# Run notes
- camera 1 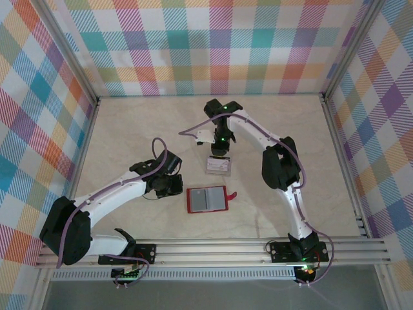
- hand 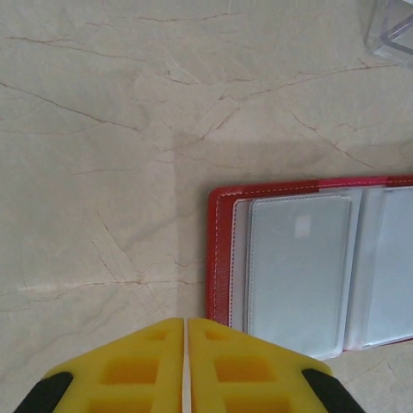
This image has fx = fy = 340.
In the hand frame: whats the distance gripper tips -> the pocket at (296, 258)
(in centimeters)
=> approx. 9.0 cm
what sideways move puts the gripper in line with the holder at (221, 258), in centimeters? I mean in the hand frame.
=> right by 1.7 cm
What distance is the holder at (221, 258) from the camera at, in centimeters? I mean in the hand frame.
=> approx. 15.4 cm
